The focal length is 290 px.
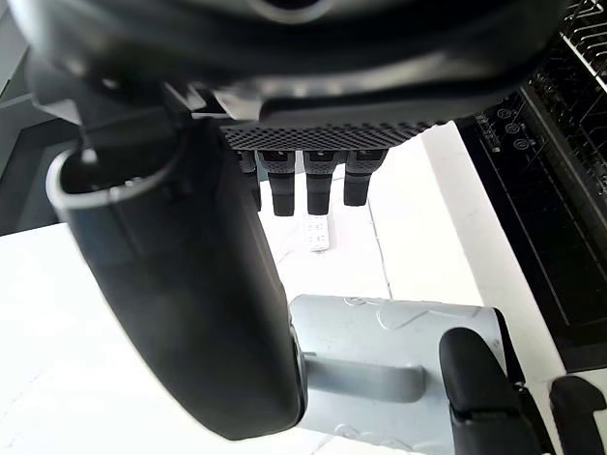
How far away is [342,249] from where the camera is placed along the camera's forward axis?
0.52 metres

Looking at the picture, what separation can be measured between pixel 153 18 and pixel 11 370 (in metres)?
0.76

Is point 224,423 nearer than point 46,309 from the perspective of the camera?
Yes

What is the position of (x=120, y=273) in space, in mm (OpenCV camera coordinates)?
(-31, 8, 50)

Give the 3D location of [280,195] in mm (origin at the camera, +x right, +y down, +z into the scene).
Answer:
(-13, -18, 161)

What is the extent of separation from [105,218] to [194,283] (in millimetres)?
18

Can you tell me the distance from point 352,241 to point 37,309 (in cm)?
61.4

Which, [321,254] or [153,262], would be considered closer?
[153,262]

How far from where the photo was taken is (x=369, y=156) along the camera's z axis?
0.13 metres

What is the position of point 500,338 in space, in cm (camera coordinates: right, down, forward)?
(9.5, 5.4, 13.7)

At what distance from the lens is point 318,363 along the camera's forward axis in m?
0.15

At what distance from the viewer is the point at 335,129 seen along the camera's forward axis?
0.07 m

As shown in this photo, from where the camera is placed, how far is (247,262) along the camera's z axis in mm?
60

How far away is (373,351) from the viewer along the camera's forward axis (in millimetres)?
154

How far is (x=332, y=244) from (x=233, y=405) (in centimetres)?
45.7

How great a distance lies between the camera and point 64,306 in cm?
54.1

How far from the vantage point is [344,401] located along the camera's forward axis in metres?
0.14

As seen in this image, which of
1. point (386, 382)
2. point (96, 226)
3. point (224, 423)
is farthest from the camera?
point (386, 382)

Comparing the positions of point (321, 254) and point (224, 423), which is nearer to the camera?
point (224, 423)

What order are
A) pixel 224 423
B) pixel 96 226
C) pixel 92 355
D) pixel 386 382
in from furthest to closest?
pixel 92 355 → pixel 386 382 → pixel 224 423 → pixel 96 226

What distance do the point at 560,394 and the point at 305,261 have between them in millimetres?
402

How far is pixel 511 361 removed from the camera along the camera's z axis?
16.4 cm

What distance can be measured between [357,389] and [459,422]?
53 millimetres
